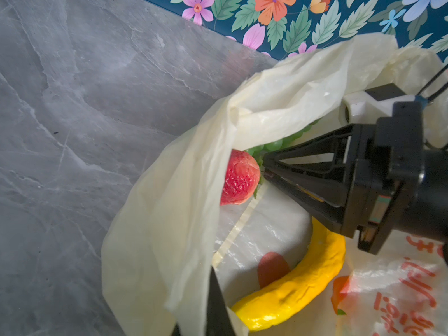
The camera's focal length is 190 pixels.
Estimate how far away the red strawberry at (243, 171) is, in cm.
17.2
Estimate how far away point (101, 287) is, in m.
0.137
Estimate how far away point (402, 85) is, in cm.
18.8
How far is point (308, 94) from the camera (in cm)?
12.2
